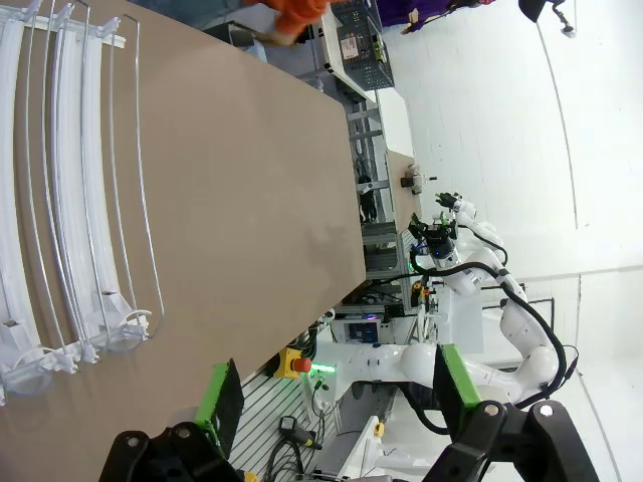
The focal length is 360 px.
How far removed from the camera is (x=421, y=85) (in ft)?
13.122

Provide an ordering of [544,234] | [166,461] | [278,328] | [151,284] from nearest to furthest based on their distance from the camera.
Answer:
[166,461] → [151,284] → [278,328] → [544,234]

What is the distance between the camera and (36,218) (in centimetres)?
27.7

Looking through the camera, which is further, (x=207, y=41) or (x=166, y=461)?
(x=207, y=41)

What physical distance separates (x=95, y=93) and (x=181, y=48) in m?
0.195

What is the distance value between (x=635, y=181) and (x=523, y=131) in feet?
5.027

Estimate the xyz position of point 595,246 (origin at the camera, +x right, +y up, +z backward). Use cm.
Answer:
(305.5, 15.6, -338.7)

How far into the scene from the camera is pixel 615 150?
315.4 cm

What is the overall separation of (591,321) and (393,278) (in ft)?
8.987

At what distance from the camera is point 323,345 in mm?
1108

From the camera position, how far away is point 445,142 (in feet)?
13.068

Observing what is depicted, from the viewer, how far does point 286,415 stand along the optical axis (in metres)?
0.951

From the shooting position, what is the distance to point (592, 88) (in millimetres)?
3166

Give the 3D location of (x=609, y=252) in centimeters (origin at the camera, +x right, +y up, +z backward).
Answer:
(323.1, 8.7, -331.2)

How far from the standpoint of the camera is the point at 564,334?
3.631m

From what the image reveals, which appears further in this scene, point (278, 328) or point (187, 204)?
point (278, 328)

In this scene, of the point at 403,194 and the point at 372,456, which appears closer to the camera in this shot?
the point at 372,456

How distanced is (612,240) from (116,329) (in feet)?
15.021

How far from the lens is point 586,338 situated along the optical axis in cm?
350.2

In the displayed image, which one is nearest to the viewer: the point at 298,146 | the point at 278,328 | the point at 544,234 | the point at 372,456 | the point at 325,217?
the point at 278,328

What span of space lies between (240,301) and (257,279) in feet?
0.217

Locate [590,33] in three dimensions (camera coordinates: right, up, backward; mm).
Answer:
(3269, 2831, -3028)

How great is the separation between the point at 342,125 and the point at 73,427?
1.097 metres
